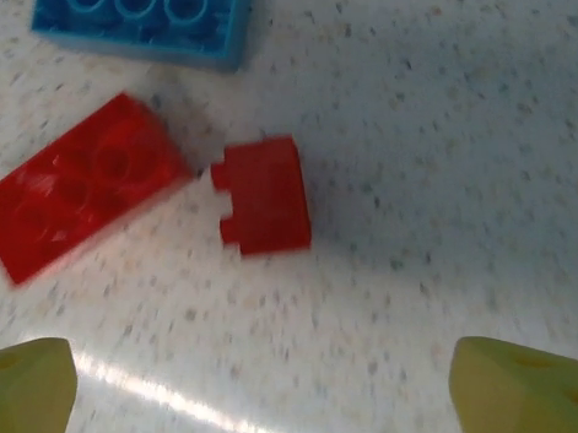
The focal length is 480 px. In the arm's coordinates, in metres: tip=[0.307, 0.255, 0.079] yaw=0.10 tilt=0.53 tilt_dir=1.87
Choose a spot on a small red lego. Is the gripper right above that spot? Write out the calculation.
Small red lego: at (263, 195)
Spot straight below the gripper: (285, 298)
Error right in the picture ~ -0.004 m
Error up in the picture ~ 0.034 m
Picture right, in the arm's axes = (cos(yaw), sin(yaw)) = (cos(0.10), sin(0.10)) = (0.995, 0.100)
Picture up, in the arm's axes = (-sin(yaw), cos(yaw)) = (-0.100, 0.995)
Move = error right * picture right + error up * picture up = -0.004 * (0.995, 0.100) + 0.034 * (-0.100, 0.995) = (-0.007, 0.033) m
Target = tip + move = (0.307, 0.255) + (-0.007, 0.033) = (0.300, 0.288) m
Distance to move = sqrt((-0.007)**2 + 0.033**2) = 0.034 m
Lined up (within 0.02 m)? 0.034 >= 0.02, so no
